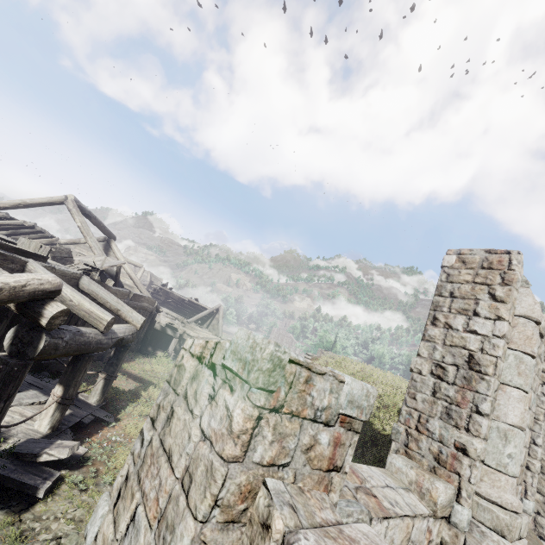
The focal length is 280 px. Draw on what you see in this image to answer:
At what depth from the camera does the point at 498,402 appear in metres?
4.62

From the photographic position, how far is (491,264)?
5.37 m

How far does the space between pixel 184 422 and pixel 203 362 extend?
45 centimetres

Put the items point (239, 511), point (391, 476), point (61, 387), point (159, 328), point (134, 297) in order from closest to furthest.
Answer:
point (239, 511), point (391, 476), point (61, 387), point (134, 297), point (159, 328)

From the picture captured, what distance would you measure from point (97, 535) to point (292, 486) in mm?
1694

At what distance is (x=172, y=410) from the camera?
231 cm

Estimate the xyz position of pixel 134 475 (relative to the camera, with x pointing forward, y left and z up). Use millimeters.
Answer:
(2260, 1132, -1662)

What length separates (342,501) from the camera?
299 centimetres

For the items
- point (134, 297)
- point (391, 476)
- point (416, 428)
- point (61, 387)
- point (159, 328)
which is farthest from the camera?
point (159, 328)

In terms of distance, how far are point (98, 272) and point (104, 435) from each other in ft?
18.8

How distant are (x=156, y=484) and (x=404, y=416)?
484 centimetres

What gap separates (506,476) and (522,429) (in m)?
0.78

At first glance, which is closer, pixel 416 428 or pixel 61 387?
pixel 416 428

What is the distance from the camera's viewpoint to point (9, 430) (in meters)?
5.42

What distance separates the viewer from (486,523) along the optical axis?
4.01 meters

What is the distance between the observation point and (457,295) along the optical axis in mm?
5562

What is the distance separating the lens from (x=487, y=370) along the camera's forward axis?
4670 mm

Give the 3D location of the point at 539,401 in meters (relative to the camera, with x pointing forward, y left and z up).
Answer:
(7.79, -7.54, -3.66)

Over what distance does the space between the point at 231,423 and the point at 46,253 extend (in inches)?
322

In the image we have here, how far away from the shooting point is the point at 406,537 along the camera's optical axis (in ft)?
11.6

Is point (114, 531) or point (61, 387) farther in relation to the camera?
point (61, 387)

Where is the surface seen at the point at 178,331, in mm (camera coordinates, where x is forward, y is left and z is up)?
(25578, 8759, -5505)

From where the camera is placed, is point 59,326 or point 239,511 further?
point 59,326
